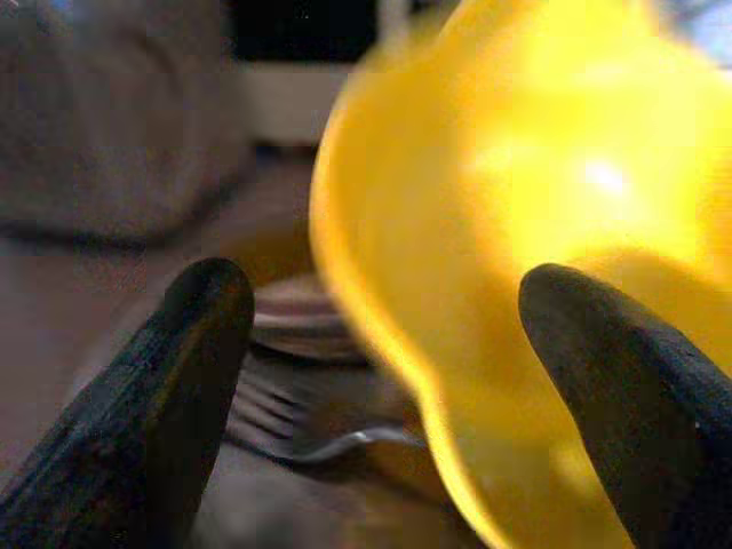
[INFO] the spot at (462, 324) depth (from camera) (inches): 4
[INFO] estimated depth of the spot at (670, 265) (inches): 5
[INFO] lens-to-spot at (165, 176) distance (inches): 8
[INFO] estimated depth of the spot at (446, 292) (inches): 5
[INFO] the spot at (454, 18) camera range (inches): 5
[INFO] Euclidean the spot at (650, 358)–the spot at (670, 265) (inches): 3
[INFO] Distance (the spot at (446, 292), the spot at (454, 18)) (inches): 3
